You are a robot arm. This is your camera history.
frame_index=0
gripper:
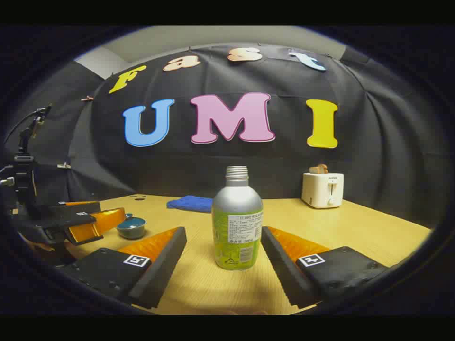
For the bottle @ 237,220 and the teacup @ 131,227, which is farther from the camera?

the teacup

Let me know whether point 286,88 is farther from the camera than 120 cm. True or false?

false

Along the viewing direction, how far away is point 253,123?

about 62.5 cm

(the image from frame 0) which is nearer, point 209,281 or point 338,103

point 209,281

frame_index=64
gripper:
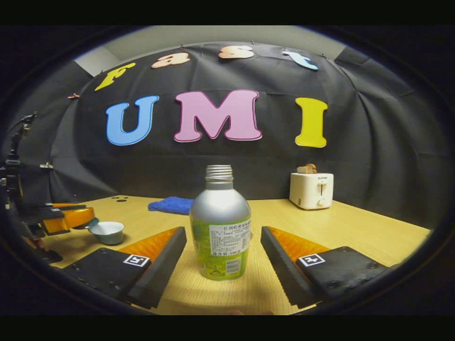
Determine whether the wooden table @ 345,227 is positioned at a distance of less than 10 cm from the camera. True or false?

false

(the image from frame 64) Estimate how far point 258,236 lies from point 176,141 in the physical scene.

about 51.7 cm

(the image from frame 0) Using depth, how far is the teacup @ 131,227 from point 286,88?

about 83.4 cm

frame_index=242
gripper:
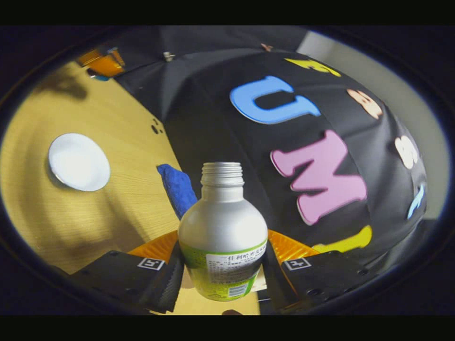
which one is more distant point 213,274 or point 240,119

point 240,119

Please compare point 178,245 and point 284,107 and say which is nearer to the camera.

point 178,245

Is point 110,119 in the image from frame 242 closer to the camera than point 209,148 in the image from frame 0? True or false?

true

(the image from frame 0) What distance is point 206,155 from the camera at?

about 66.0 cm

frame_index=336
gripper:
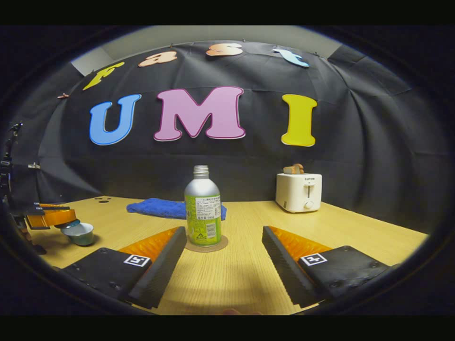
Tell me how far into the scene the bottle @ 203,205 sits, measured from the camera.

about 24.8 cm

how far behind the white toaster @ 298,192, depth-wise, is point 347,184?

about 15.9 cm

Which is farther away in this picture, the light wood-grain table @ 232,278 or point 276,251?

the light wood-grain table @ 232,278

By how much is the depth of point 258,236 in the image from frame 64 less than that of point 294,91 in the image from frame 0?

27.7 cm

